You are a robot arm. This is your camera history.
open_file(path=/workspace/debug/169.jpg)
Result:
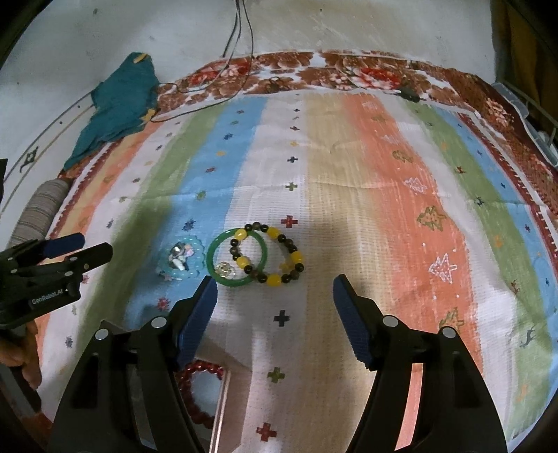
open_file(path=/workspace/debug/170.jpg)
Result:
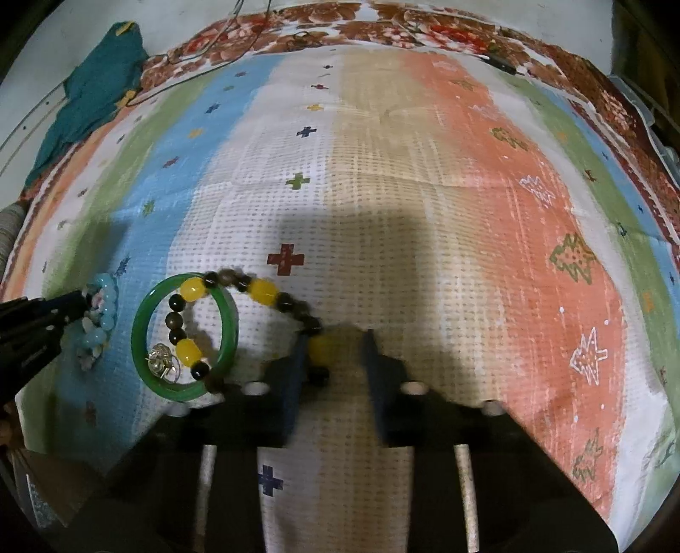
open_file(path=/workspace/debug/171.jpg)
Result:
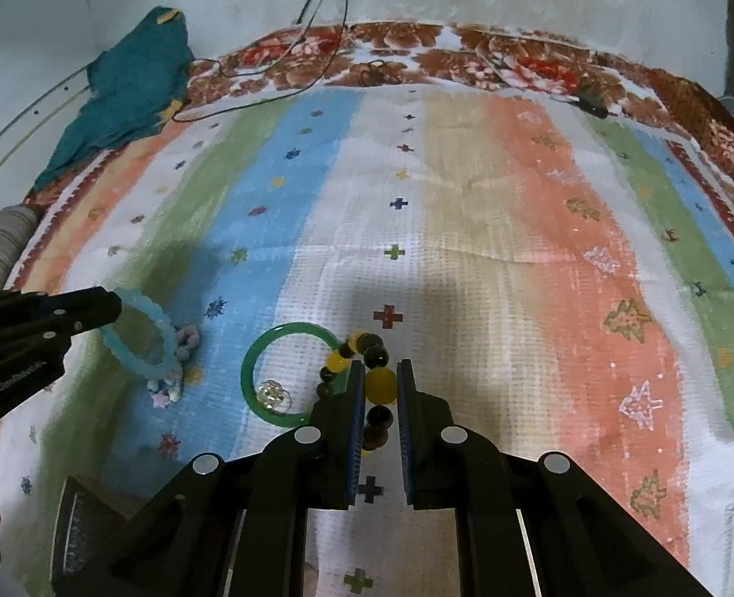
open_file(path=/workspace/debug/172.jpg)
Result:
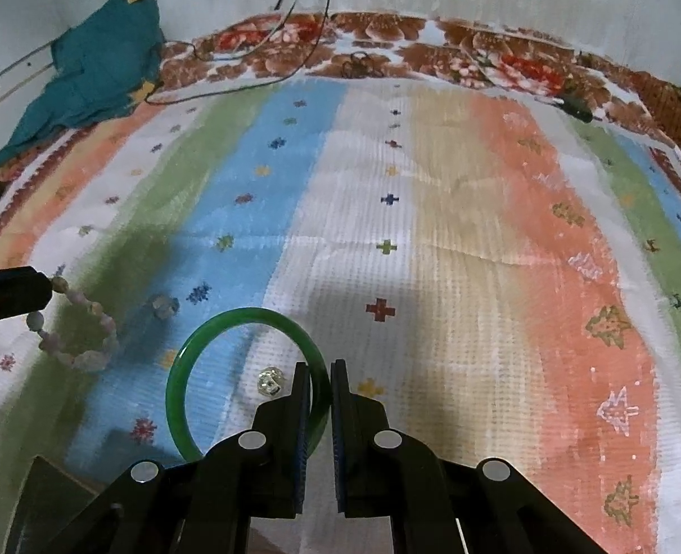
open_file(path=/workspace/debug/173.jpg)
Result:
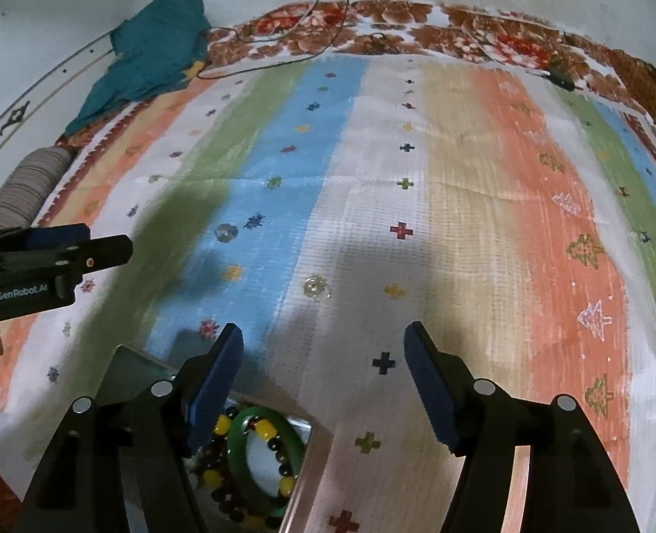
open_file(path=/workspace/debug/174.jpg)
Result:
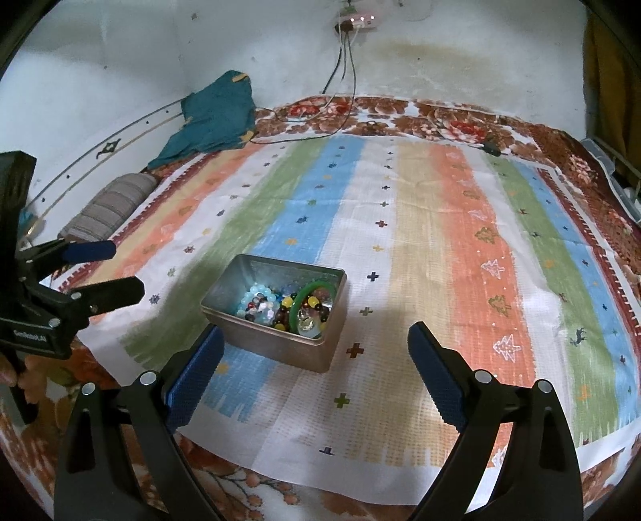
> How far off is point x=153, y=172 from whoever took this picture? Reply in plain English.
The estimated depth of point x=153, y=172 from the camera is 75.8 centimetres.
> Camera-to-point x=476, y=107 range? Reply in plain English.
Relative to the camera, point x=476, y=107 sits at a depth of 73.0 centimetres.
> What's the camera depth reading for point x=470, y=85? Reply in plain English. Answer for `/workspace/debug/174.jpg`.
Relative to the camera, point x=470, y=85 sits at a depth of 67.8 centimetres.
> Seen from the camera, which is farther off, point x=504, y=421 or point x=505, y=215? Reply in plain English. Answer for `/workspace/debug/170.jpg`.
Of point x=504, y=421 and point x=505, y=215, the one farther from the camera is point x=505, y=215.
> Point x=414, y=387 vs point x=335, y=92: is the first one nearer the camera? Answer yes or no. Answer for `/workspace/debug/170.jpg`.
yes
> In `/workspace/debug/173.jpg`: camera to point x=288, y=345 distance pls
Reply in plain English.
Point x=288, y=345 is at a depth of 21.4 centimetres.
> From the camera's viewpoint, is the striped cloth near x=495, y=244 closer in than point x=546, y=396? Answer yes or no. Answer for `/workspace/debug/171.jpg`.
no
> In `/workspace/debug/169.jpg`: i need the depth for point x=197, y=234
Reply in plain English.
Point x=197, y=234 has a depth from the camera of 27.0 centimetres.
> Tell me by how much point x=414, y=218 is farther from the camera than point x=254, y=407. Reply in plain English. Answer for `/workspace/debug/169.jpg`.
The depth of point x=414, y=218 exceeds that of point x=254, y=407 by 9.6 centimetres.
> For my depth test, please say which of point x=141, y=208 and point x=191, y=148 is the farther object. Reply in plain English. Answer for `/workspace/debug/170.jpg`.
From the camera's viewpoint, the farther of point x=141, y=208 and point x=191, y=148 is point x=191, y=148.
